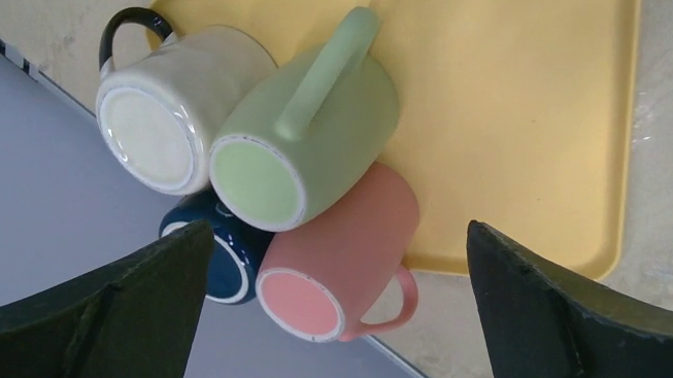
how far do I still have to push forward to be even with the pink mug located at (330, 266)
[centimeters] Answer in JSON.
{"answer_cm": 3.5}
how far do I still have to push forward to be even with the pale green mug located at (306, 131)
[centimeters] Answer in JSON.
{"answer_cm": 6.6}
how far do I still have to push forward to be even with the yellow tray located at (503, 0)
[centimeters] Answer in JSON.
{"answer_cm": 13.1}
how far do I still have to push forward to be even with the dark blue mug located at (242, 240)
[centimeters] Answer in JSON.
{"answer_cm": 6.7}
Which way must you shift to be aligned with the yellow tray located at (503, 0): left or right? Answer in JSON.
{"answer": "right"}
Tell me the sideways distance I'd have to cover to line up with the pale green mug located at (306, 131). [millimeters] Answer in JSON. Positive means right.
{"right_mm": -18}
